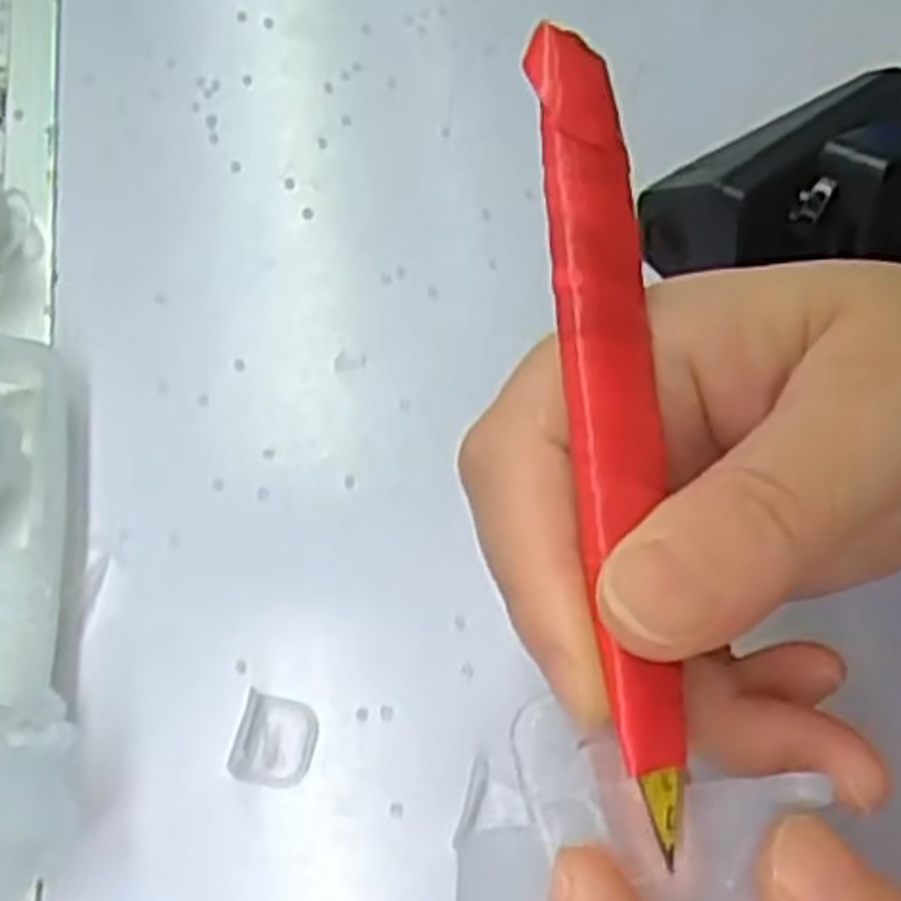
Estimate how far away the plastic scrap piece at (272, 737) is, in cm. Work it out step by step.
Edges: (287, 698), (261, 786)
Actual size parallel to the image plane ≈ 2.1 cm
Size in the image = sqrt((287 - 261)^2 + (786 - 698)^2) = 92 px
Focal length ≈ 1150 px
Distance = focal length * actual size / size in the image = 1150 * 2.1 / 92 = 26.2 cm
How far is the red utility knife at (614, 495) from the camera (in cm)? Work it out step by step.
Edges: (566, 27), (667, 869)
Actual size parallel to the image plane ≈ 11.9 cm
Size in the image = sqrt((667 - 566)^2 + (869 - 27)^2) = 848 px
Distance = focal length * actual size / size in the image = 1150 * 11.9 / 848 = 16.1 cm
